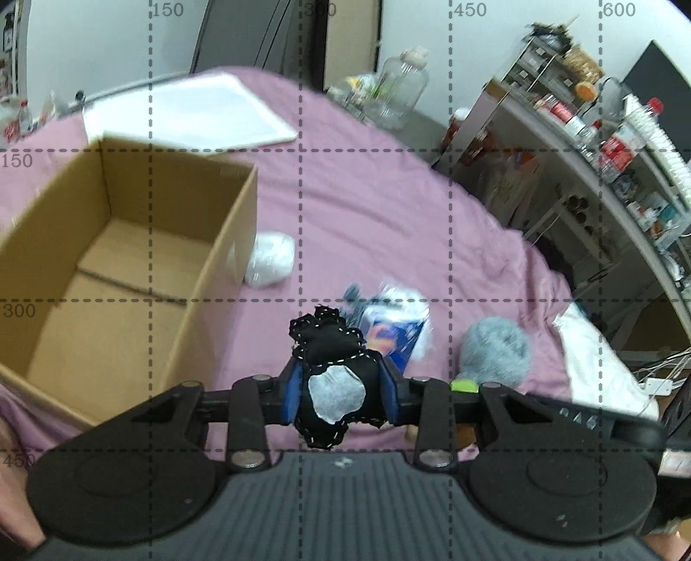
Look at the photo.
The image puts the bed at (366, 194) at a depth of 43.0 centimetres.
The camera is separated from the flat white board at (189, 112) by 39.6 centimetres.
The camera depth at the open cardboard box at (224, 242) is 17.7 centimetres.
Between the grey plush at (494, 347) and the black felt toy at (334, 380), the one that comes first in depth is the black felt toy.
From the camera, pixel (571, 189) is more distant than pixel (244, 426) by 65.0 centimetres.
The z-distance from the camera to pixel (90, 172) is 19.3 centimetres.
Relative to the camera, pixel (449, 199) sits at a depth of 49.7 centimetres.
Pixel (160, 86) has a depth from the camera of 41.6 centimetres.
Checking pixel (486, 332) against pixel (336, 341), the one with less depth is pixel (336, 341).
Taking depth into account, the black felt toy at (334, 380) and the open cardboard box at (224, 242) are 10.3 centimetres apart.
